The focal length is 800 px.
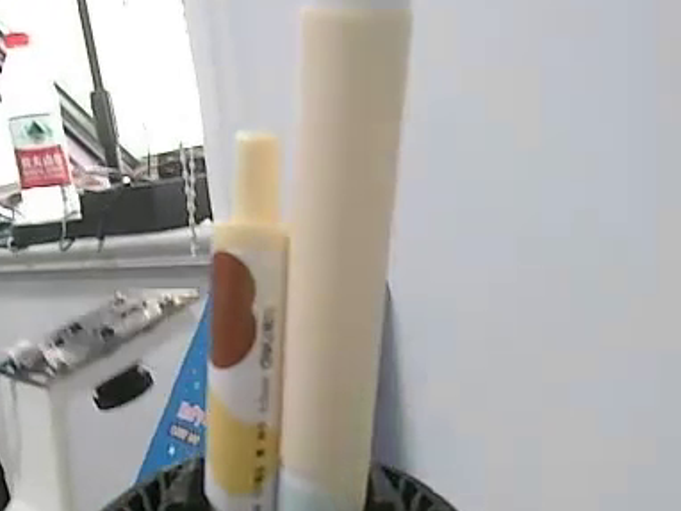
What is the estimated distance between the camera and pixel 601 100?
48.7cm

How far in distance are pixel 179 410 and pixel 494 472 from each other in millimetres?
275

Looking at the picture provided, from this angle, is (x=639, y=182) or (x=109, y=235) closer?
(x=639, y=182)

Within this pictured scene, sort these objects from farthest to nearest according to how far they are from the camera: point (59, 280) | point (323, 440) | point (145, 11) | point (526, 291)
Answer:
point (145, 11) > point (59, 280) > point (526, 291) > point (323, 440)

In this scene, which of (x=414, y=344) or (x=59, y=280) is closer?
(x=414, y=344)

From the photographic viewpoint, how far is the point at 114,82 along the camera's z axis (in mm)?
1100

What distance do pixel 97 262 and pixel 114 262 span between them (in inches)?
1.26

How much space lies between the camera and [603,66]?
1.589 feet

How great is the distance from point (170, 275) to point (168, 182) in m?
0.09

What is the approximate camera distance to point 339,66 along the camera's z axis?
95 millimetres

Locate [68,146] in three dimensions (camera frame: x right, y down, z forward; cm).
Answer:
(-34.3, -13.6, 102.9)

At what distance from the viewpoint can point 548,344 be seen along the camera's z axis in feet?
1.73

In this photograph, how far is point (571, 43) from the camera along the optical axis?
19.52 inches

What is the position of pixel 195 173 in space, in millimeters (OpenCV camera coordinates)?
(-135, -75, 751)

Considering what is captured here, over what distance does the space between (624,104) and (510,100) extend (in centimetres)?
7.4

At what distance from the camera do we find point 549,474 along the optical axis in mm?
540

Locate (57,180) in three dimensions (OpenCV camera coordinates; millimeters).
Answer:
(-345, -91, 991)

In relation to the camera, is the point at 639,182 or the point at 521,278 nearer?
the point at 639,182

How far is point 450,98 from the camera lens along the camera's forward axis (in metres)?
0.56

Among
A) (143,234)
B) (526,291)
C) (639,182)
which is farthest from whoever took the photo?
(143,234)

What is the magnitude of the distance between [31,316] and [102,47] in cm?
37.5

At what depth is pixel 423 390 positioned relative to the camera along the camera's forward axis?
601mm

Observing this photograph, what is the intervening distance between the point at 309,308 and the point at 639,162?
1.367ft
